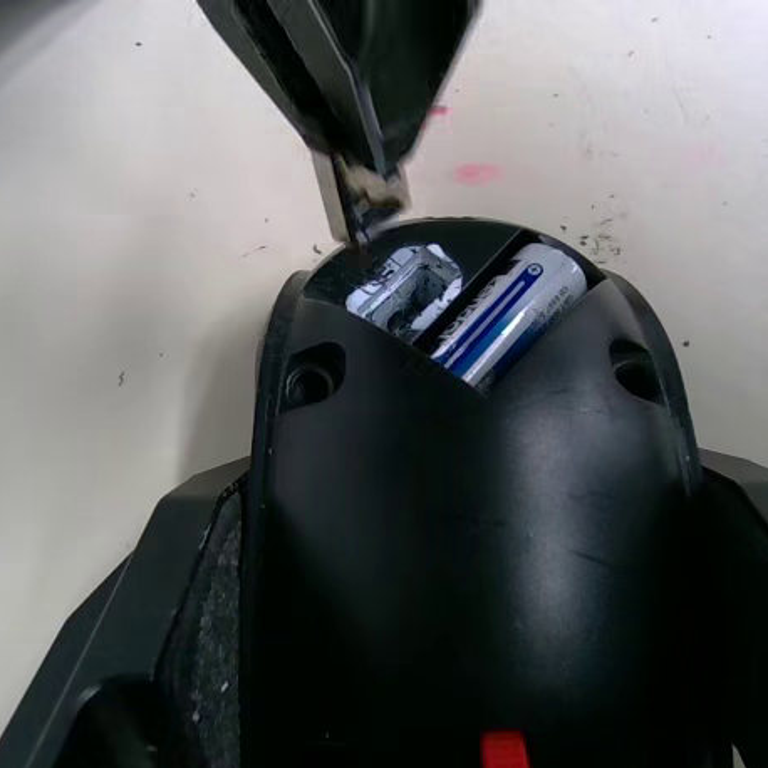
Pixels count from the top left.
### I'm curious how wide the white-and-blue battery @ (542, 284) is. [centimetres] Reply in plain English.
Maybe 1.0 centimeters.

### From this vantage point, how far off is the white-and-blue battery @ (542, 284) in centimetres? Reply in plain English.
Looks like 9.3 centimeters.

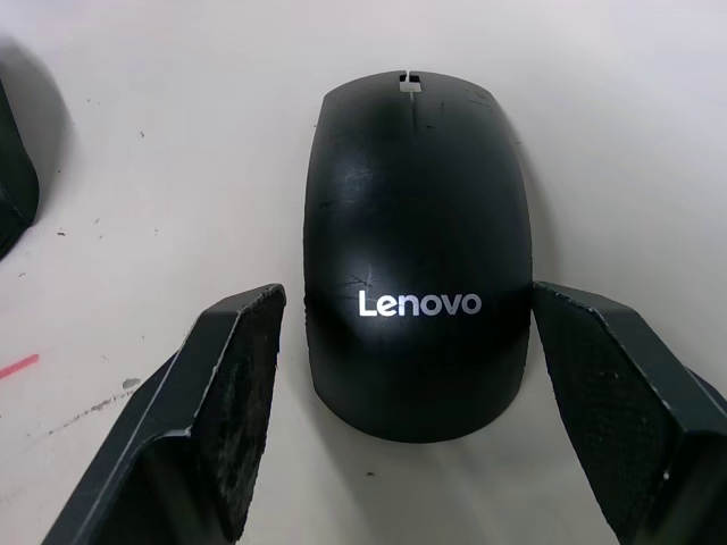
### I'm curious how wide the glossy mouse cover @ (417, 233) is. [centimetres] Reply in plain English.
Maybe 5.3 centimeters.

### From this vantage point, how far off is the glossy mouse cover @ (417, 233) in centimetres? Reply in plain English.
Looks like 9.7 centimeters.

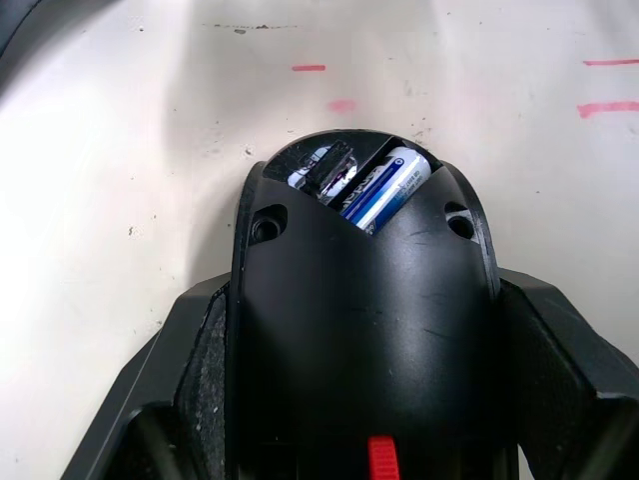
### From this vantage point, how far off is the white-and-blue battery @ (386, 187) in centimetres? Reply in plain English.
Looks like 9.1 centimeters.

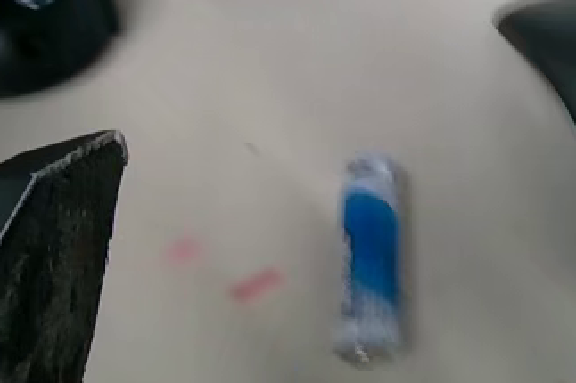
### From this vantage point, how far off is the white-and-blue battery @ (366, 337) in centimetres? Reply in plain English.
Looks like 13.9 centimeters.

